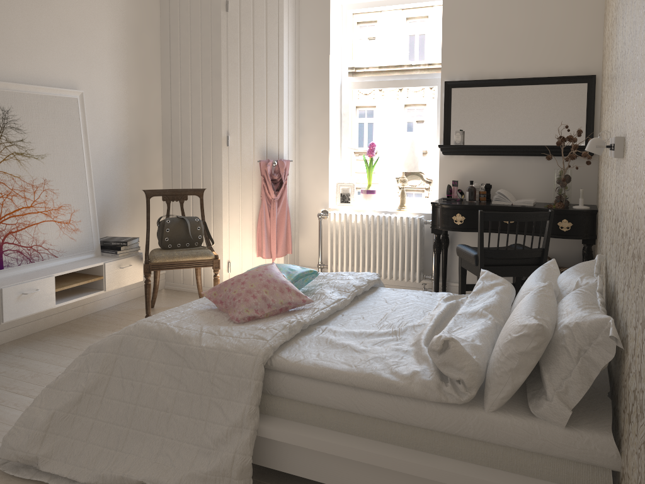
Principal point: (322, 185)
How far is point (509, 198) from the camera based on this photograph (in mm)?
3945

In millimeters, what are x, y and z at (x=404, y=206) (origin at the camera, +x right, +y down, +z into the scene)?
(679, 168, 4592)

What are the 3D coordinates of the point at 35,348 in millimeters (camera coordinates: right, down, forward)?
(-1732, 982, 3356)

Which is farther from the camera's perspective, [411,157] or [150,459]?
[411,157]

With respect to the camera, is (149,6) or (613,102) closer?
(613,102)

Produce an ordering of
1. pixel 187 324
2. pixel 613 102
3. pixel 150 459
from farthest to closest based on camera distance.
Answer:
pixel 613 102 → pixel 187 324 → pixel 150 459

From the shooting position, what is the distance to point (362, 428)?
71.8 inches

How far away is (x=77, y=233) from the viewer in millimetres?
3775

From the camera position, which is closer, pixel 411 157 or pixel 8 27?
pixel 8 27

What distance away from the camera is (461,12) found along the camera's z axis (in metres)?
4.25

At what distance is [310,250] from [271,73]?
1566mm

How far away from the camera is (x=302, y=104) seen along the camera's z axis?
15.9ft

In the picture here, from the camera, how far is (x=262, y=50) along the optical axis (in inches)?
178

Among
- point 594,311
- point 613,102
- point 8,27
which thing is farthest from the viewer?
point 8,27

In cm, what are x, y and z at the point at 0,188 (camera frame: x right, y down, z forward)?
(-191, 2, 330)

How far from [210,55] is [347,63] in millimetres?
1227

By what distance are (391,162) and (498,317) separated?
236 cm

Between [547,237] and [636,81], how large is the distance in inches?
77.1

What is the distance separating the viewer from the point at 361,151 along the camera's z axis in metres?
4.92

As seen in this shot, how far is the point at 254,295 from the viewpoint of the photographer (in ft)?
7.67

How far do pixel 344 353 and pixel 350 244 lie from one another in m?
2.57

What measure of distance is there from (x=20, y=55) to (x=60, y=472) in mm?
2551

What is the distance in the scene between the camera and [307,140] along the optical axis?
15.9 ft
